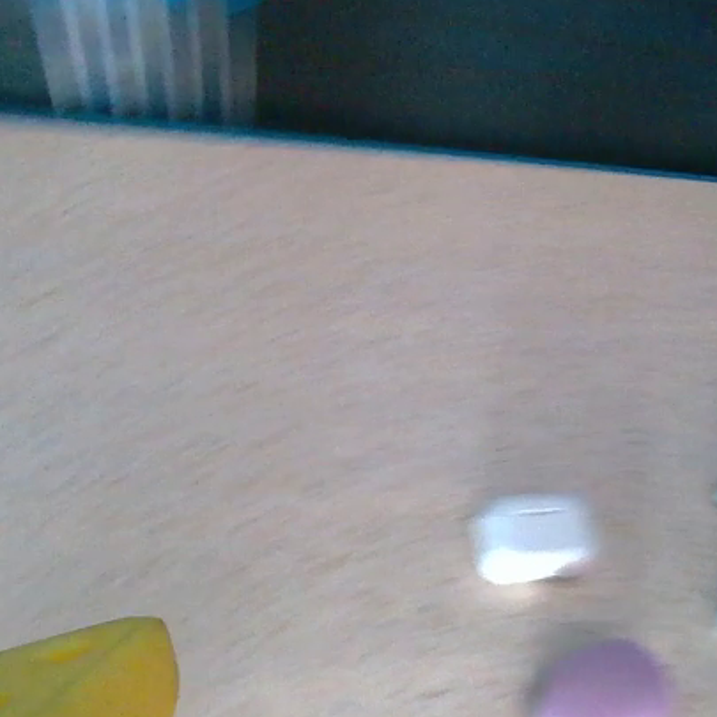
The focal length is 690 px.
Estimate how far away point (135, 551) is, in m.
0.309
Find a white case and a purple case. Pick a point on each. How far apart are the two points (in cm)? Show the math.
White case: at (531, 540), depth: about 33.3 cm
Purple case: at (602, 693), depth: about 29.3 cm
Offset in the image plane: about 6.3 cm
Depth offset = 33.3 - 29.3 = 4.0 cm
Total distance = sqrt(offset in the image plane^2 + depth offset^2) = sqrt(6.3^2 + 4.0^2) = 7.5 cm
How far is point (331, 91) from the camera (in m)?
0.504
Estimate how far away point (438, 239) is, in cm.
47.7
